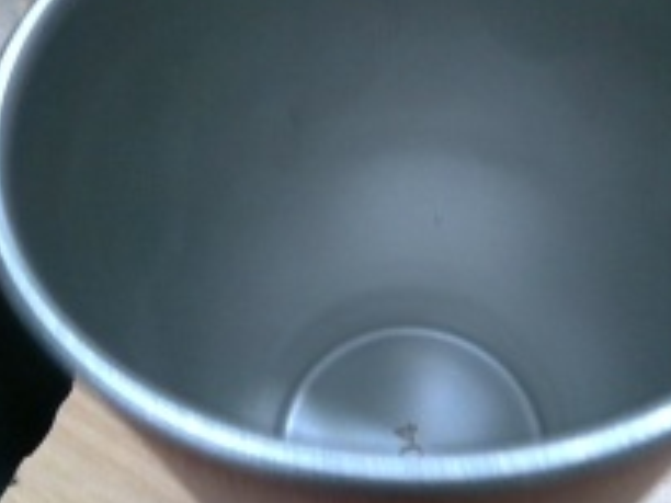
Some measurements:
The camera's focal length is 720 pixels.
Prompt: Tell me the distance from the viewpoint to pixel [429, 356]. No need to be exact.
Response: around 151 mm

Prompt: Do you see a steel tumbler anywhere?
Response: yes

Prompt: What depth does the camera see pixel [422, 425] at? No need to be exact.
Response: around 145 mm

